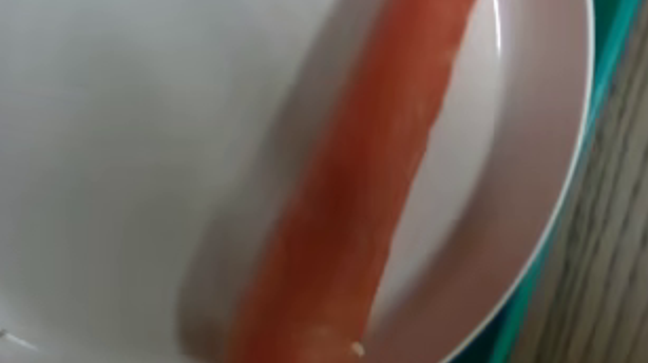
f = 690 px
Find the distance between point (372, 264) and the camera.
a: 16.0cm b: 9.6cm
Answer: a: 16.0cm
Kindly provide the distance between point (372, 264) and point (317, 104).
a: 0.9cm b: 1.9cm c: 0.4cm d: 4.0cm
Answer: d: 4.0cm
Let me know the depth of point (96, 144).
a: 59.3cm b: 16.5cm c: 31.3cm d: 8.7cm
Answer: b: 16.5cm
Estimate the real-world distance between point (313, 252) and point (51, 49).
a: 7.5cm b: 34.4cm c: 73.8cm d: 16.1cm
Answer: a: 7.5cm
